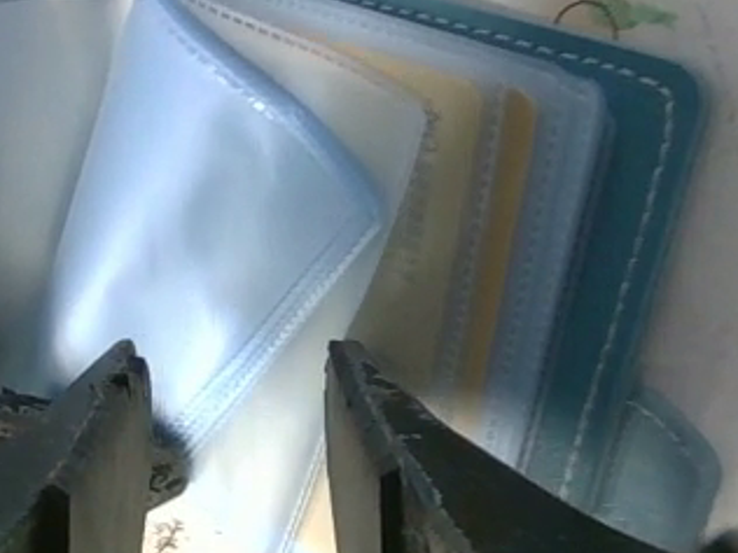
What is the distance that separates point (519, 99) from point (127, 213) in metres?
0.064

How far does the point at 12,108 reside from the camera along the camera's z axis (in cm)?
15.4

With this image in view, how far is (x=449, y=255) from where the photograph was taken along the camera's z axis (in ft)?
0.469

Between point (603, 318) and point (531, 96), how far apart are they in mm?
30

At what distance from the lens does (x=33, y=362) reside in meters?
0.171

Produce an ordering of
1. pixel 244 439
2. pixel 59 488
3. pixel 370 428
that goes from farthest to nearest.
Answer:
pixel 244 439, pixel 370 428, pixel 59 488

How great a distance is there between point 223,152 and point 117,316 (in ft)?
0.122

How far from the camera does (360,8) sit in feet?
0.463

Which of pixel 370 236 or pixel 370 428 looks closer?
pixel 370 428

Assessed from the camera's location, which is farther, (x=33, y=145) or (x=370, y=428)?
(x=33, y=145)

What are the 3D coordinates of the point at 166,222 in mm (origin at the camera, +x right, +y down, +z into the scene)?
(-32, -8, 154)

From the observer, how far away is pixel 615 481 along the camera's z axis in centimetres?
13.9

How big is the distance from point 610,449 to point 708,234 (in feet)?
0.105

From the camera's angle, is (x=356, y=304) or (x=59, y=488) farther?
(x=356, y=304)

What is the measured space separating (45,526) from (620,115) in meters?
0.082

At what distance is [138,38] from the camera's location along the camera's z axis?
149 mm

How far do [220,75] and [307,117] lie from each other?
14 mm

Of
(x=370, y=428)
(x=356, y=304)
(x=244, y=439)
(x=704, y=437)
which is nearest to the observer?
(x=370, y=428)

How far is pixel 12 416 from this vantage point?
0.497 feet

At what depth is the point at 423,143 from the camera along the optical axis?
0.139 m

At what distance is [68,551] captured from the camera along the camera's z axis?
0.267ft

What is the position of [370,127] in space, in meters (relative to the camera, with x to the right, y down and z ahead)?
(0.000, -0.021, 0.141)

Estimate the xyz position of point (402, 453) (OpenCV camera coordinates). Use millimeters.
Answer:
(3, 17, 100)
